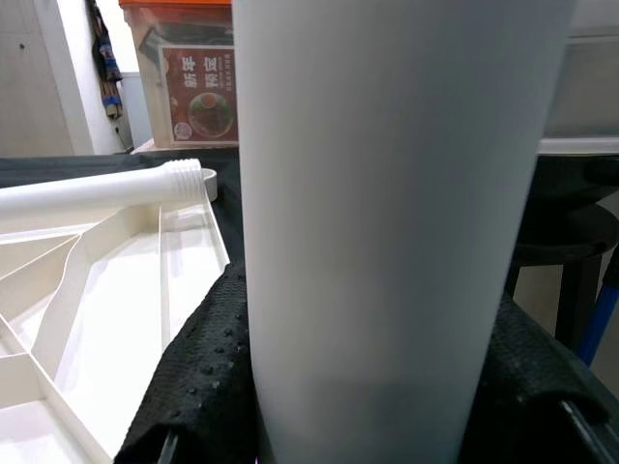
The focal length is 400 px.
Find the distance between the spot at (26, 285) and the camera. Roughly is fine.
About 27 centimeters from the camera.
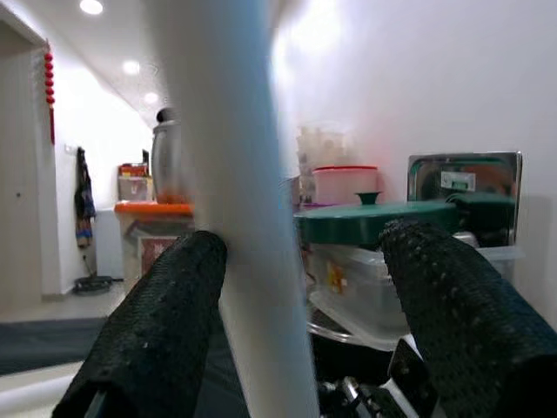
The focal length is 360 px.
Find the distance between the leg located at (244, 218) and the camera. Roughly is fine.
About 10 centimeters from the camera.
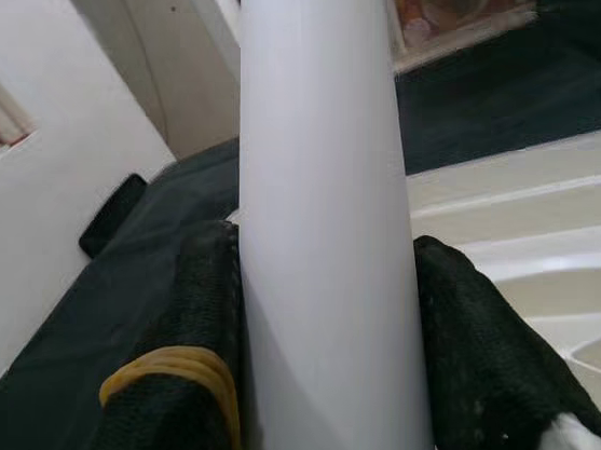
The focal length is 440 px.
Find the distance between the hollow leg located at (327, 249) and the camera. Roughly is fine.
About 7 centimeters from the camera.
